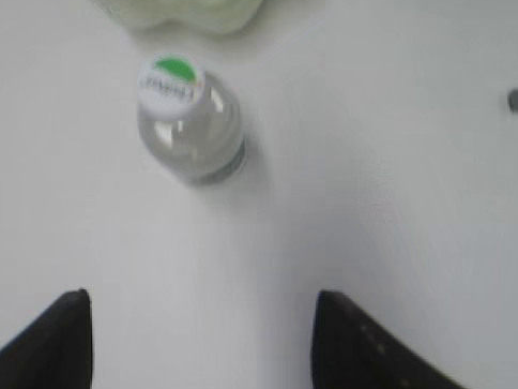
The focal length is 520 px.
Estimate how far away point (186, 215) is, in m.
0.39
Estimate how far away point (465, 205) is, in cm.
36.4
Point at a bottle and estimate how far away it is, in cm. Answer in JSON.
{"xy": [189, 116], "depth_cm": 22.7}
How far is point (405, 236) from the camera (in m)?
0.37
